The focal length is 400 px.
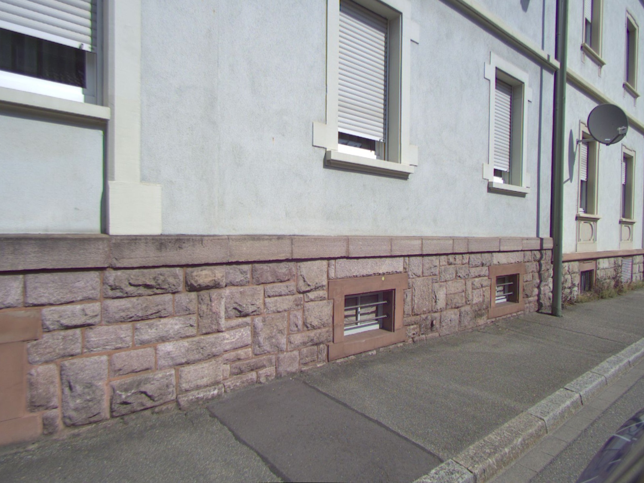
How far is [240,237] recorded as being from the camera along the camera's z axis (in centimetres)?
331

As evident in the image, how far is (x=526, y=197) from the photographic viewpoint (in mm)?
7075

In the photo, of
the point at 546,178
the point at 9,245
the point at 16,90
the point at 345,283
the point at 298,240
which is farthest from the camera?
the point at 546,178

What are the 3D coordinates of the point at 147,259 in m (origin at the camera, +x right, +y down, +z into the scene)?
(-1.24, 0.12, 2.77)

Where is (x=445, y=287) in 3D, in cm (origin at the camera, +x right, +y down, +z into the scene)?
(163, 58, 537)

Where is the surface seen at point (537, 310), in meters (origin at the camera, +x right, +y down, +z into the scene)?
(3.89, 1.21, 7.41)

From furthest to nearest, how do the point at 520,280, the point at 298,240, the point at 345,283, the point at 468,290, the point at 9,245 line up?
the point at 520,280, the point at 468,290, the point at 345,283, the point at 298,240, the point at 9,245

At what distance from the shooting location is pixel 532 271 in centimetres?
720

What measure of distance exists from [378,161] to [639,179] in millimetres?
11600

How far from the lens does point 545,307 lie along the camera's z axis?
300 inches

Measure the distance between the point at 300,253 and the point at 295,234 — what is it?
7.2 inches

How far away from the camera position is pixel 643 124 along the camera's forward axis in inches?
475

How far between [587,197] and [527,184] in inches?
152

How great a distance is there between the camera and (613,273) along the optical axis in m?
10.3

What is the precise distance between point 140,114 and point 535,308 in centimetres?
710

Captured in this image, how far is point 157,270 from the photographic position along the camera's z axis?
2816 millimetres

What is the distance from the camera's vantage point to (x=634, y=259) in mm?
11865

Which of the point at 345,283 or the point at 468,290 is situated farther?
the point at 468,290

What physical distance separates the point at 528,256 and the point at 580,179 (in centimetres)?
432

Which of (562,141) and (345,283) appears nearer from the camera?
(345,283)

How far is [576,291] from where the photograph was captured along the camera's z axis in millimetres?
8651

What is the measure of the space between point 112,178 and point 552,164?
7808 mm

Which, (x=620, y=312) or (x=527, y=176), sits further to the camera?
(x=620, y=312)
